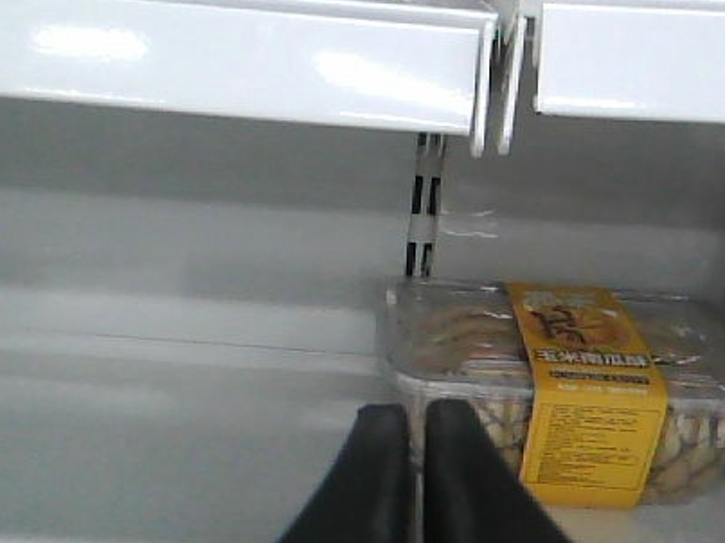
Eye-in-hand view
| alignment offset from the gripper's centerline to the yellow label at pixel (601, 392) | 108 mm right, 177 mm down. |
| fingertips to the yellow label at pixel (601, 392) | 383 mm. |
